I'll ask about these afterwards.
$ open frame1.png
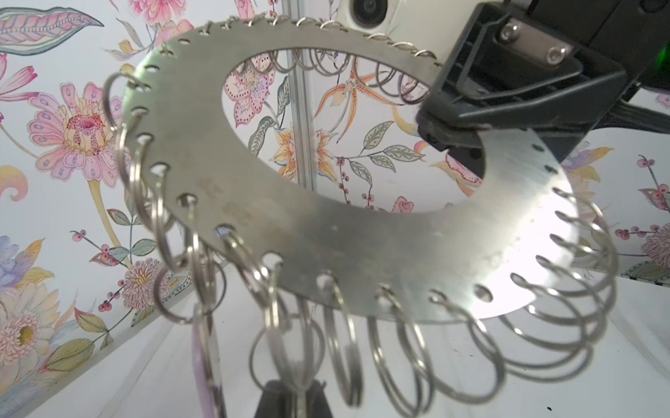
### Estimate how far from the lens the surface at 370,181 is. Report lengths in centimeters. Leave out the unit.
87.8

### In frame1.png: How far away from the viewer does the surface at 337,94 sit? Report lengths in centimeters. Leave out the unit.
83.4

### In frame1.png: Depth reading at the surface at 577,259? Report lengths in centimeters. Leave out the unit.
10.1

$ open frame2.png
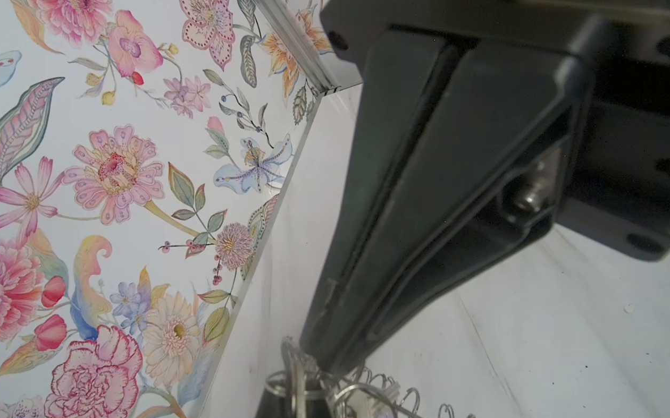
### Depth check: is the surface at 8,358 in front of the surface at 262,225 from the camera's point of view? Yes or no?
yes

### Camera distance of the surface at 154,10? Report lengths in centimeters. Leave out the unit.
59.6

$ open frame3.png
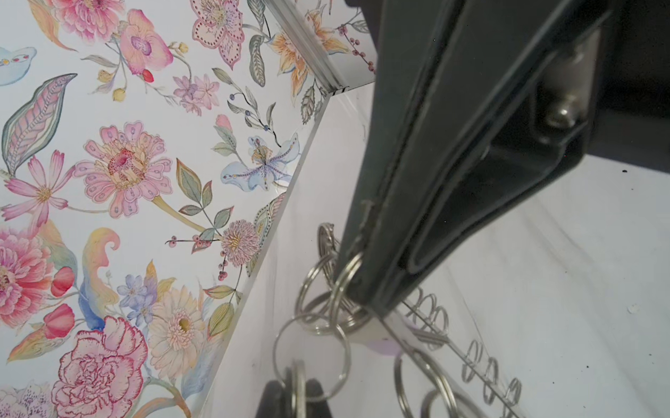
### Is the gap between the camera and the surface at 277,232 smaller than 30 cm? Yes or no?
no

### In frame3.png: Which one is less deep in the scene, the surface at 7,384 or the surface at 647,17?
surface at 647,17

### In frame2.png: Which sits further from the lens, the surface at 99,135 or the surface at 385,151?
surface at 99,135

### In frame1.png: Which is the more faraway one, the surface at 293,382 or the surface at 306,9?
surface at 306,9

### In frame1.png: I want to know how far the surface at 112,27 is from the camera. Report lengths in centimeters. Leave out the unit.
48.7

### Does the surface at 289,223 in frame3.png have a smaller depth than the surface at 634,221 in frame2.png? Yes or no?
no

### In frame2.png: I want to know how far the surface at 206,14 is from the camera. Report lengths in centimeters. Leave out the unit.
67.9

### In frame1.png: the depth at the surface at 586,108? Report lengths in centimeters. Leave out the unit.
15.4

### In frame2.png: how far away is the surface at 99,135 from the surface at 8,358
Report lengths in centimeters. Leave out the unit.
30.9

